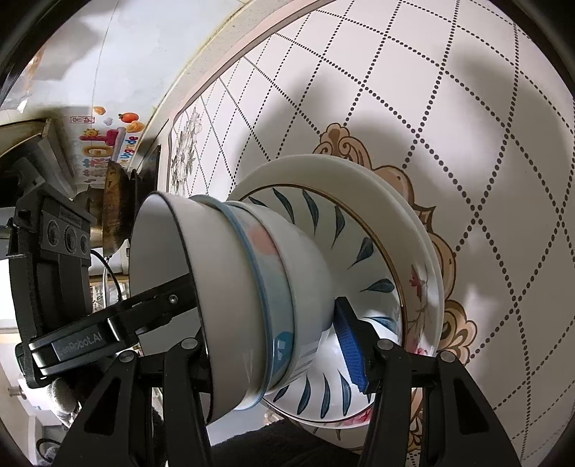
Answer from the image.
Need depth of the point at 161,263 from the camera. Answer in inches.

approx. 5.0 inches

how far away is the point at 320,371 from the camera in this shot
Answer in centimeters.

approx. 14.7 centimeters

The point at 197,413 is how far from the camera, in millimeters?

approx. 45 millimeters

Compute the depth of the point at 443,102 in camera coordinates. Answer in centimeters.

approx. 9.6 centimeters

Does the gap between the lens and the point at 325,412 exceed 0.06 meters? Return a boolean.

true

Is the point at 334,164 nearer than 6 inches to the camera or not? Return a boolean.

true

